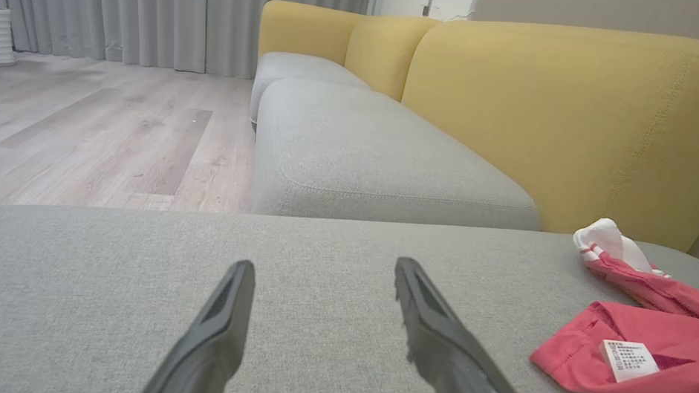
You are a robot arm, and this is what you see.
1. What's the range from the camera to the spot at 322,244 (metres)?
0.375 metres.
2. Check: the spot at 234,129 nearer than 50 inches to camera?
Nope.
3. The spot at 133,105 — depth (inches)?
81.8 inches.
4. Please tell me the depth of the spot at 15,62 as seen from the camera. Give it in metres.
2.542 metres.
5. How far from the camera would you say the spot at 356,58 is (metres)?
2.487 metres.
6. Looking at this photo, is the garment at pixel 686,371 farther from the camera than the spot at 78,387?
Yep.
